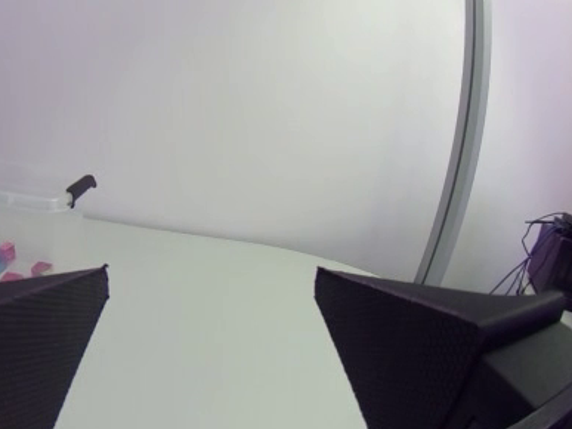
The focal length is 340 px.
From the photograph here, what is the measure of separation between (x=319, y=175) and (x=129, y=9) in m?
0.632

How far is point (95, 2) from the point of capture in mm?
591

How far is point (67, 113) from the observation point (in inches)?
26.08

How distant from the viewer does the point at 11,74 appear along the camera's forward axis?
1.920ft

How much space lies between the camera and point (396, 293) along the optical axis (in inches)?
2.78

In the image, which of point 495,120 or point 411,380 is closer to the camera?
point 411,380

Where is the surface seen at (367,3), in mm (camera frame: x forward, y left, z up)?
(748, -243, 541)

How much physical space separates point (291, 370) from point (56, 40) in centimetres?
86.2

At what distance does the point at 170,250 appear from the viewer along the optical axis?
0.690 metres

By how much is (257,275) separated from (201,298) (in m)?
0.159

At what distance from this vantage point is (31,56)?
58.8 cm

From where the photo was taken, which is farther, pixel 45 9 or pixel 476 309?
pixel 45 9

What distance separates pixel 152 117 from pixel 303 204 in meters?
0.438

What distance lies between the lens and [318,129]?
2.703ft

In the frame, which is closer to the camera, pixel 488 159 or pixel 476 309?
pixel 476 309

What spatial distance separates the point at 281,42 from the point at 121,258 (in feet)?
2.000

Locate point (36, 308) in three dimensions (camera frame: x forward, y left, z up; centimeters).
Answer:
(5.5, 5.1, -2.1)

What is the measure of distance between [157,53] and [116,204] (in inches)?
15.33

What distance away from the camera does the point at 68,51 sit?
61.4cm

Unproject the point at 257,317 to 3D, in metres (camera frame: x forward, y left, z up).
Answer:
(0.534, 0.041, -0.169)

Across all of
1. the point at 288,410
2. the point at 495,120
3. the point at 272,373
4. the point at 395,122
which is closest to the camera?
the point at 288,410

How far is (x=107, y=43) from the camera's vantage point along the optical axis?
635 mm

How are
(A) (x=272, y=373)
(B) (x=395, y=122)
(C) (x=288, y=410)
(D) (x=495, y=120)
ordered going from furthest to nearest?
(D) (x=495, y=120) > (B) (x=395, y=122) > (A) (x=272, y=373) > (C) (x=288, y=410)
